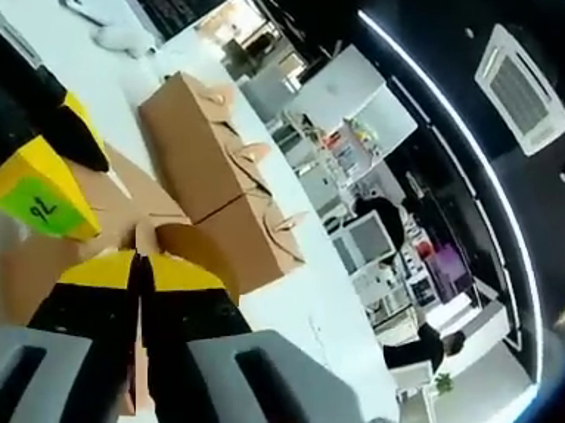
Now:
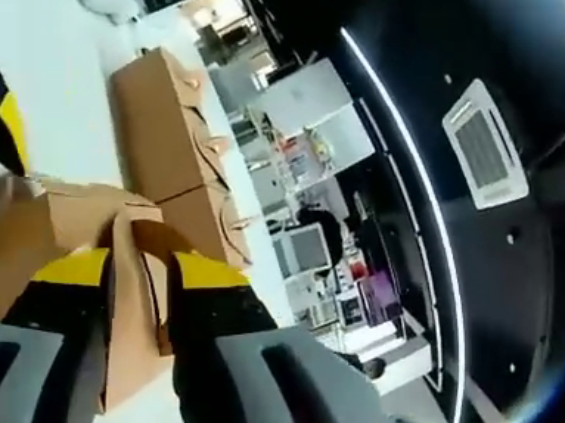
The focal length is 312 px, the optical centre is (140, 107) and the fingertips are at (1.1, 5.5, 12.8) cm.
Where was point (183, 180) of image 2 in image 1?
[224, 194]
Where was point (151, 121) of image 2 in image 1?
[183, 144]
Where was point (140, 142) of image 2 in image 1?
[178, 166]
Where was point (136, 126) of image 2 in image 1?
[171, 151]
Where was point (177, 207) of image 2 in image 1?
[220, 219]
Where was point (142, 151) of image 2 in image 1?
[181, 174]
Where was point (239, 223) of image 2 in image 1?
[285, 223]
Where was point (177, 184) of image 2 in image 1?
[219, 199]
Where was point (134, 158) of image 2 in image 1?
[175, 182]
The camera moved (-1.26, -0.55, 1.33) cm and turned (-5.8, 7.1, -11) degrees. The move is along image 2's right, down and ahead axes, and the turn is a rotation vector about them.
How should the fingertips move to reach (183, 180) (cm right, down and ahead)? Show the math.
Same point in image 1: (224, 194)
Lens distortion: too large to triangulate
Depth by eye: about 31.6 cm
Right of the camera: about 4.5 cm
Down from the camera: about 7.6 cm
From the fingertips = (right, down, depth) - fingertips = (4.5, 7.6, 31.6) - (1.1, 5.5, 12.8) = (3.4, 2.1, 18.8) cm
Between the fingers? no
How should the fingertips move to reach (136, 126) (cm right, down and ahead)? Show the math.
Same point in image 1: (171, 151)
Lens distortion: small
With the camera's turn undone = (171, 151) rotated by (5.8, -7.1, 11) degrees = (126, 121)
Shift in x = 126 - 136 = -10 px
Pixels from centre = 126 - 140 = -14 px
Depth = (focal length * move right - pixels from centre * move ahead) / shift = (312 * (-1.26) - (-14) * 1.33) / (-10) = (-393.12 - (-18.62)) / (-10) = -374.5 / (-10) = 37.5 cm
Right of the camera = (x - centre x) * depth / focal length = (136 - 140) * 37.5 / 312 = -0.5 cm
Down from the camera = (y - centre y) * depth / focal length = (126 - 107) * 37.5 / 312 = 2.3 cm
From the fingertips = (right, down, depth) - fingertips = (-0.5, 2.3, 37.5) - (1.1, 5.5, 12.8) = (-1.6, -3.2, 24.7) cm
Between the fingers? no
